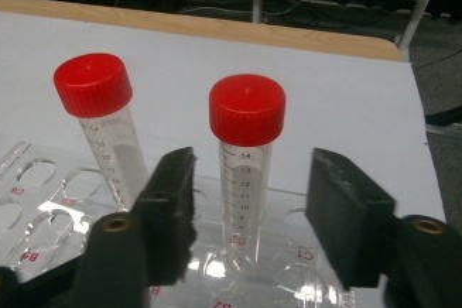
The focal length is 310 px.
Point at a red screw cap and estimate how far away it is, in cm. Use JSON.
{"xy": [91, 82], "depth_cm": 8.5}
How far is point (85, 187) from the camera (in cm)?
13.4
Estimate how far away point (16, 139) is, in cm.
25.8
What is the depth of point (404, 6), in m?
1.78
